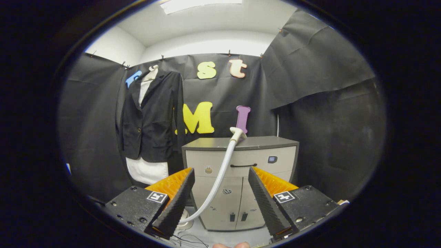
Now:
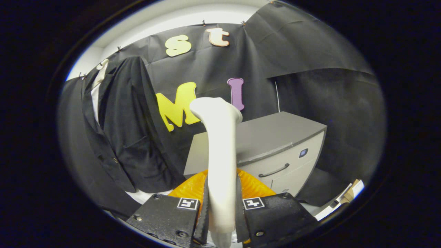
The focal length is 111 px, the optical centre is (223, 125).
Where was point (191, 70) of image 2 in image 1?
[212, 93]
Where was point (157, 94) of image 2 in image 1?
[184, 104]
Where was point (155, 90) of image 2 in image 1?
[184, 99]
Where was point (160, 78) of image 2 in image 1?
[189, 93]
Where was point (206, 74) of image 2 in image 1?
[222, 99]
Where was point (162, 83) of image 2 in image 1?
[189, 97]
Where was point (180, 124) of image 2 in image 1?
[192, 131]
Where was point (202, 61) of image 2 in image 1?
[222, 88]
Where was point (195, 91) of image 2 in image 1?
[211, 109]
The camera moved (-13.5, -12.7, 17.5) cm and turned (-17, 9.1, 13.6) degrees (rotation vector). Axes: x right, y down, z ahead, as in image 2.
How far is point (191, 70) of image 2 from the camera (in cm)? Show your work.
Same point in image 1: (212, 93)
Lens distortion: too large to triangulate
Depth by eye ≈ 64.9 cm
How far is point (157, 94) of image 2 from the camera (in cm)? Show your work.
Same point in image 1: (184, 104)
Lens distortion: too large to triangulate
Depth by eye ≈ 61.7 cm
